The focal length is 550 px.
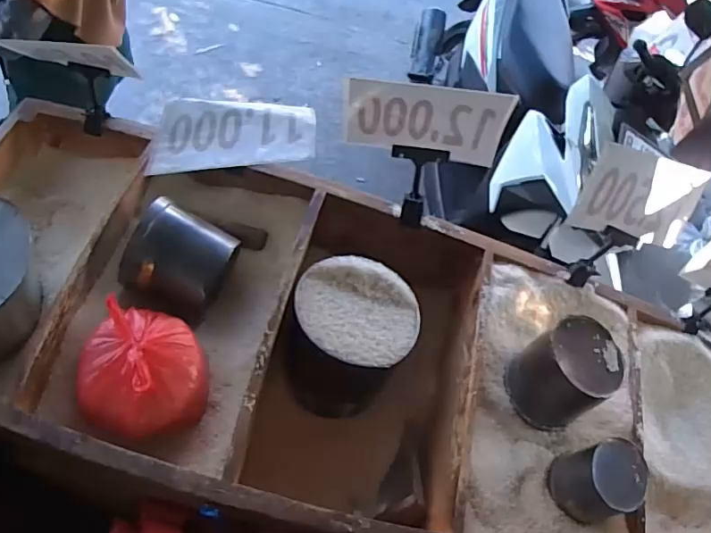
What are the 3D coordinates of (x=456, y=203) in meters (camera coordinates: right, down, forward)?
(0.303, -0.197, 1.660)

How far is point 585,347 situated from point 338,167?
1.447m

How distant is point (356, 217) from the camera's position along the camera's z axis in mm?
950

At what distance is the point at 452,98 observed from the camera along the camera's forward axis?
2.303ft

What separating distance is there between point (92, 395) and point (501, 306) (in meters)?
0.617

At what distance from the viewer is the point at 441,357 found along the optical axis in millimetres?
930

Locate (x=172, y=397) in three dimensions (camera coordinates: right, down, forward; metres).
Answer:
(-0.228, 0.148, 0.634)

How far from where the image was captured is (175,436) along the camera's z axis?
2.201 feet

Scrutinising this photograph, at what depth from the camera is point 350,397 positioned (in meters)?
0.873

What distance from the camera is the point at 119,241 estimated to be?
828 millimetres

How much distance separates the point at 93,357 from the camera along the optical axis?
65.4 centimetres

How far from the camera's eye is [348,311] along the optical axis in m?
0.794

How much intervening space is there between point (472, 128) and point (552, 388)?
0.397 m

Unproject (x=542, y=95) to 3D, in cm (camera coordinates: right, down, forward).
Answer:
(57.2, -57.6, 165.7)

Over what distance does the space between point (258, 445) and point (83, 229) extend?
45.7 centimetres

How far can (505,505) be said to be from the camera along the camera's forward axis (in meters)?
0.662
